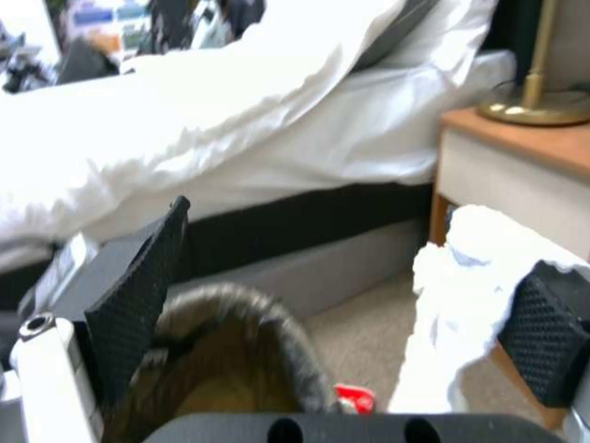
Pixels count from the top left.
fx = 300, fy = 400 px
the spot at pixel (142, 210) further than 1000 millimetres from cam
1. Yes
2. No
2
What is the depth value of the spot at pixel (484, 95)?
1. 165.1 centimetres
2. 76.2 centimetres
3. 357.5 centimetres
2
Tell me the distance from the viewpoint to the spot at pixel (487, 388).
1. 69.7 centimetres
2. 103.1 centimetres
1
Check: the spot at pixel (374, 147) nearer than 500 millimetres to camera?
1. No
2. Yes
1
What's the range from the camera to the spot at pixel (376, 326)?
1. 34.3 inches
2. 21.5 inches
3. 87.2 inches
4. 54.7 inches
1
